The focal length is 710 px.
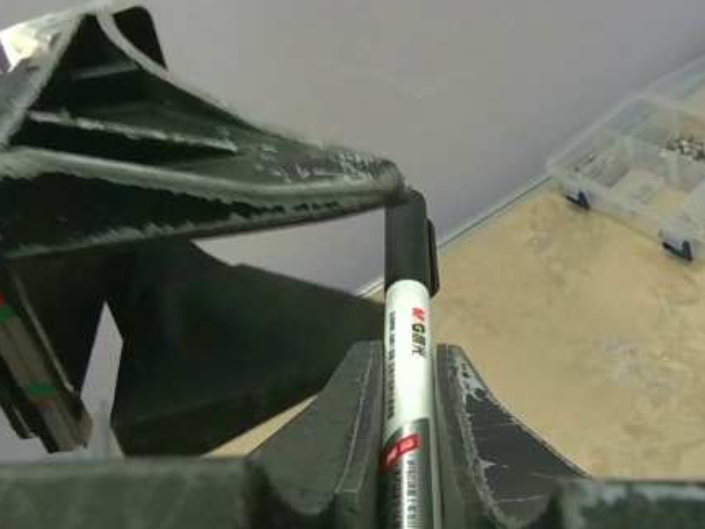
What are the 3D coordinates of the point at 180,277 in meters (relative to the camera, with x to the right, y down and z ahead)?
(-0.048, 0.004, 0.208)

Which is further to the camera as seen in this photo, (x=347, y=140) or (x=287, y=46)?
(x=347, y=140)

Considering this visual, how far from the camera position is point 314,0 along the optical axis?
59.1 centimetres

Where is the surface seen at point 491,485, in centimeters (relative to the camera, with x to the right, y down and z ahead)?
(1.4, 2.3, 7.3)

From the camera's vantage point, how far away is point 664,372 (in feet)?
1.602

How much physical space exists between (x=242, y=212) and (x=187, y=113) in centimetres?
4.6

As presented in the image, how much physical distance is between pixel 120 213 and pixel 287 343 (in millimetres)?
55

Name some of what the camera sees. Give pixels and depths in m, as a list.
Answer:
- slim black-capped marker [409,279]: 0.156 m

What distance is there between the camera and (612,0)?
0.683 metres

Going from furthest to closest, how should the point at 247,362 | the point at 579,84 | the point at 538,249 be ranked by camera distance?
1. the point at 579,84
2. the point at 538,249
3. the point at 247,362

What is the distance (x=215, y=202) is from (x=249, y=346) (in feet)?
0.163

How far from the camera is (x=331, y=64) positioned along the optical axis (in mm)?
623

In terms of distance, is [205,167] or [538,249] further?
[538,249]

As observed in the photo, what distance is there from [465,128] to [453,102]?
0.032 metres

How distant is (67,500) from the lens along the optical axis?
34mm

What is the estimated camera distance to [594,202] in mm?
627

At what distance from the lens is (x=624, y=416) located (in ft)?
1.572

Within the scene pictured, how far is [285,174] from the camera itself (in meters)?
0.151
